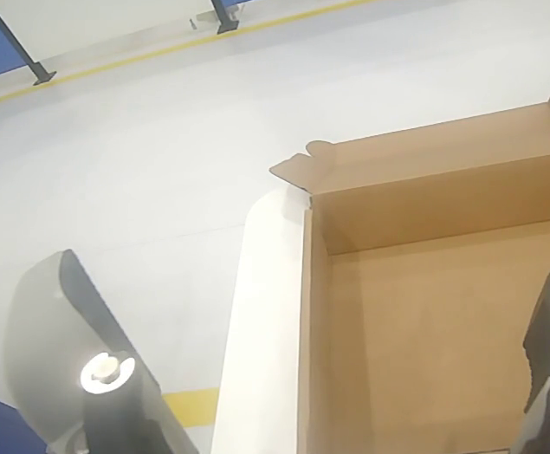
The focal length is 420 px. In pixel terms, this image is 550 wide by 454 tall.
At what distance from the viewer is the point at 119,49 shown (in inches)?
131.17

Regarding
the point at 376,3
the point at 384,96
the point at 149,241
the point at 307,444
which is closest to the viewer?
the point at 307,444

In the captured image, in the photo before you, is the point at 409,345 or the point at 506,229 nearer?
the point at 409,345

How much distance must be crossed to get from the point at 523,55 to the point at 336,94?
88.6 centimetres

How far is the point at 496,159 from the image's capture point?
1.141 ft

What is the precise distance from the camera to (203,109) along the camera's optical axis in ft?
7.730

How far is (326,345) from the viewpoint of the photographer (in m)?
0.328

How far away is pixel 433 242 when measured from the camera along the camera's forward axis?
1.266 feet

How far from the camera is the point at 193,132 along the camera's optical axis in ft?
7.301

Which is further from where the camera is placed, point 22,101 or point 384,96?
point 22,101

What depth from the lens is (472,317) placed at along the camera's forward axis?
0.319 metres

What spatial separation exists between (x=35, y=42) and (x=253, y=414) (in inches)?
146.95

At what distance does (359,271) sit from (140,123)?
2.324m

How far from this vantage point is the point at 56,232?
6.573 feet

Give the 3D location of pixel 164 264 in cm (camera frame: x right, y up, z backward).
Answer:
(-41.1, -14.3, -162.9)

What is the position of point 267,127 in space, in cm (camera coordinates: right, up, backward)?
(-3.3, 47.0, -203.5)

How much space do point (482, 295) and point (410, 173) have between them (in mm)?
128

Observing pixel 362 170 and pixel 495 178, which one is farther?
pixel 362 170

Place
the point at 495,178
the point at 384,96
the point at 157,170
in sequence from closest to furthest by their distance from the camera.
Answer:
the point at 495,178 → the point at 384,96 → the point at 157,170

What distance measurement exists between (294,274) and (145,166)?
1869 millimetres

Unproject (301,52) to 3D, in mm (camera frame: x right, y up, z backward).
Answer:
(158, 1012, -2468)

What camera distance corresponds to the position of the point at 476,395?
0.277 m

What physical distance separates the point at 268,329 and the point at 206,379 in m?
0.963
